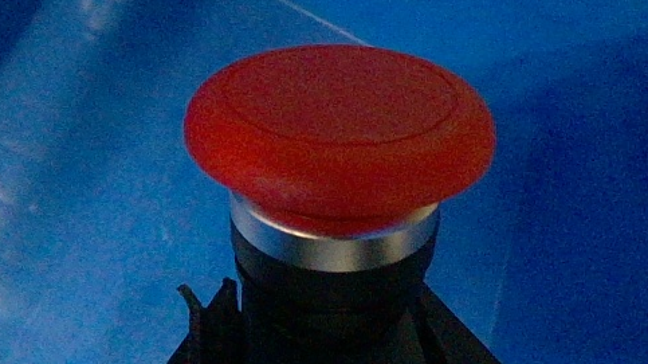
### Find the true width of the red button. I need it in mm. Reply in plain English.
My estimate is 40 mm.

